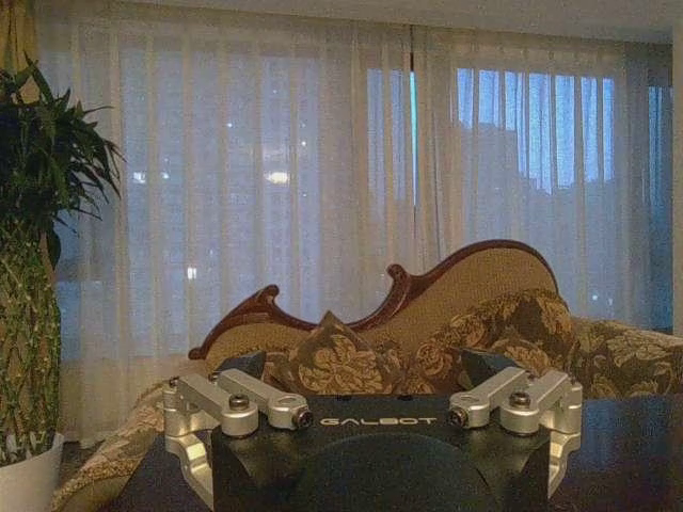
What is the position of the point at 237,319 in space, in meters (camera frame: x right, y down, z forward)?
(-0.449, 0.246, 1.786)

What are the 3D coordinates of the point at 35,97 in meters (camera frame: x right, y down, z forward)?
(-1.521, -0.813, 2.065)

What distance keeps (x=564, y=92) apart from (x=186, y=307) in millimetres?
2722

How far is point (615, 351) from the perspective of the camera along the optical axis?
1522mm

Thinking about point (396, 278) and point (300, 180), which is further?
point (300, 180)

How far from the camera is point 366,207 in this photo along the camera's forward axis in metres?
2.531

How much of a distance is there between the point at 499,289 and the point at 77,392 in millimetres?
2258

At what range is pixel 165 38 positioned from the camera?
2292 mm

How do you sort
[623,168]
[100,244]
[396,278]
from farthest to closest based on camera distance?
[623,168] > [100,244] > [396,278]

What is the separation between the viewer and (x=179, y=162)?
2.339 m

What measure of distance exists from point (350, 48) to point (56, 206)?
1776 millimetres

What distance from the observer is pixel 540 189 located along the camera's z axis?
8.927ft

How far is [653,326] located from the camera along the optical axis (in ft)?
9.070

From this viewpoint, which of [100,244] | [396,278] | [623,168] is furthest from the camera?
[623,168]

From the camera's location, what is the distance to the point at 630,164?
2779 millimetres

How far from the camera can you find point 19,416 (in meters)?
1.515

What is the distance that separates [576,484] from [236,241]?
218.4 centimetres

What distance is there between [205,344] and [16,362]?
65.0 cm

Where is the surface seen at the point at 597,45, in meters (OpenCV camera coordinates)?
(1.671, -1.425, 2.746)

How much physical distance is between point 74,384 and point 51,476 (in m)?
0.785

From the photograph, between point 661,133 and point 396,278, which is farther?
point 661,133

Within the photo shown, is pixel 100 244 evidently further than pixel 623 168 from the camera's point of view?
No

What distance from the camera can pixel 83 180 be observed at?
1871 millimetres
